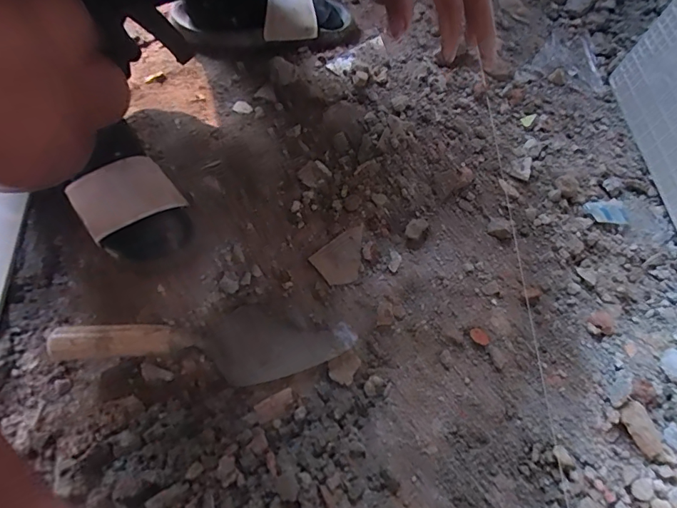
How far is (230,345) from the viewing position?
50.6 cm

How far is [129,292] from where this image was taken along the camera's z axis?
1.793 feet

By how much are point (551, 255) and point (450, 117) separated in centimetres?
24.0

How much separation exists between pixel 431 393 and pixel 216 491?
24.8 centimetres

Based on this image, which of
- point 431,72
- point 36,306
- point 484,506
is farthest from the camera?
point 431,72

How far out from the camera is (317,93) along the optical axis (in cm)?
64.9

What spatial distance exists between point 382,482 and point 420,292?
21.7 centimetres

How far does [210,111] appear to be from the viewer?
66.4 cm

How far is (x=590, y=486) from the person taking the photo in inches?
17.18

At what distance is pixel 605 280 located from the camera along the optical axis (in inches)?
20.97

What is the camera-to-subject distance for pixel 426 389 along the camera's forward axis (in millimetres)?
491

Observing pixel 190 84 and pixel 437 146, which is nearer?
pixel 437 146

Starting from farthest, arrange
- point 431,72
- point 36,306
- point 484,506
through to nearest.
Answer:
point 431,72, point 36,306, point 484,506

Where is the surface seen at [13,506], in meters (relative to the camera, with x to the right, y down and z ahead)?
(-0.183, 0.144, 0.266)

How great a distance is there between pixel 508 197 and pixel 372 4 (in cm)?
40.5

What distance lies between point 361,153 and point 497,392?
0.355 metres

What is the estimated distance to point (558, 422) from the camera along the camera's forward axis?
460 mm

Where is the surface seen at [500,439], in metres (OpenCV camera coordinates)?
(0.180, 0.206, 0.464)

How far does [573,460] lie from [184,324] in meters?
0.463

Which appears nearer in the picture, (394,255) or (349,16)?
(394,255)

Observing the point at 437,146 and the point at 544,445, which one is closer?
the point at 544,445

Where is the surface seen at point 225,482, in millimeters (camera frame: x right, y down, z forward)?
(-115, 235, 457)

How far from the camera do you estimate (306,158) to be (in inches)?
24.15
